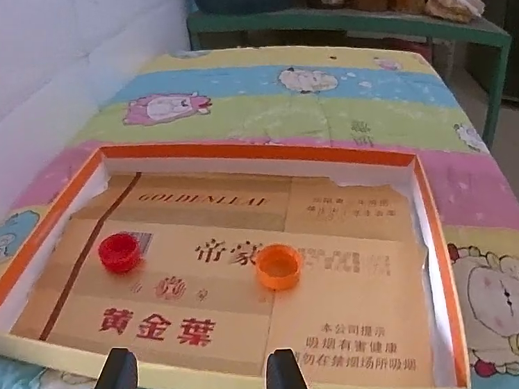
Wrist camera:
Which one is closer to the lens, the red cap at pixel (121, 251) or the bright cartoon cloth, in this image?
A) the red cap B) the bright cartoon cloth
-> A) the red cap
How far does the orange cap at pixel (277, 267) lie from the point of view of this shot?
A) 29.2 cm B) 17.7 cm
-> A) 29.2 cm
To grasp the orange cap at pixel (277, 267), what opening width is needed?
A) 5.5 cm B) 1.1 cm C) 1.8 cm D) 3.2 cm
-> D) 3.2 cm
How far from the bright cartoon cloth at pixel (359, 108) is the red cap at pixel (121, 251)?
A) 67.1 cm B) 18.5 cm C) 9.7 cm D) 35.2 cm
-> D) 35.2 cm
